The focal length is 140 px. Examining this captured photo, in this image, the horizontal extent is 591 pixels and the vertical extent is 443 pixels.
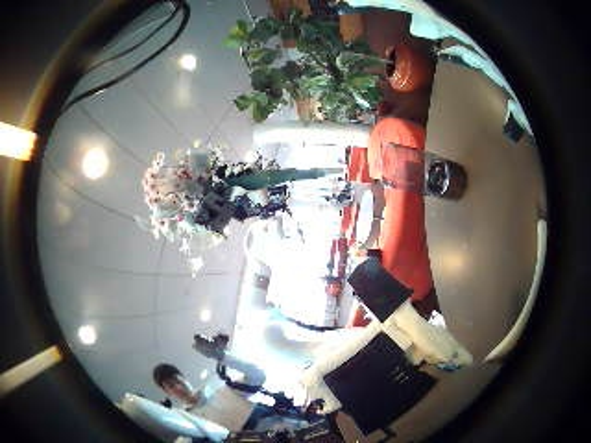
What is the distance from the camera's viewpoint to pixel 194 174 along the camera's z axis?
0.868 feet

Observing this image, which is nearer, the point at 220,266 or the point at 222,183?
the point at 222,183

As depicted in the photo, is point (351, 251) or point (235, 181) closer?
point (235, 181)

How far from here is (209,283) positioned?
204.5cm

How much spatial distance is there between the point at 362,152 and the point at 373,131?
0.716 meters

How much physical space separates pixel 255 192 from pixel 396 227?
97.9 centimetres

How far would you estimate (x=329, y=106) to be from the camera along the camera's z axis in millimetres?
801

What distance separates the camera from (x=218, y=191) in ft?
0.815

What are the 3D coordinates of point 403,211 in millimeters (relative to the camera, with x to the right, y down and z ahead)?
(746, -44, 763)

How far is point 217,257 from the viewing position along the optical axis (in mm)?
2234

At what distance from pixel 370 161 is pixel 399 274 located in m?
1.893

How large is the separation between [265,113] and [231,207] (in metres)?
1.759

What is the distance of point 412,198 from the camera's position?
73.4 centimetres

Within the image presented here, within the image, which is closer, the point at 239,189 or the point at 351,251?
the point at 239,189

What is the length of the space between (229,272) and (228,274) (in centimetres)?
5.7

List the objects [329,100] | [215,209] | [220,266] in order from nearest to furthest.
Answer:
[215,209] < [329,100] < [220,266]

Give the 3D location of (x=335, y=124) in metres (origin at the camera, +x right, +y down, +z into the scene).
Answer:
(0.868, -1.829, 2.334)

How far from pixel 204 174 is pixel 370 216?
196.1cm

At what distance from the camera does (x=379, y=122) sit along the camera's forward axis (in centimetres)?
157.0

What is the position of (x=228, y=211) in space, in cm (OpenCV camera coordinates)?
(-11.4, -1.2, 23.9)

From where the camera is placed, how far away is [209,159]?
10.98 inches

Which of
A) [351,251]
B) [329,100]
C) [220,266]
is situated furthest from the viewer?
[220,266]

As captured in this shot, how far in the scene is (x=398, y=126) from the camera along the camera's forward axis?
111.4 centimetres
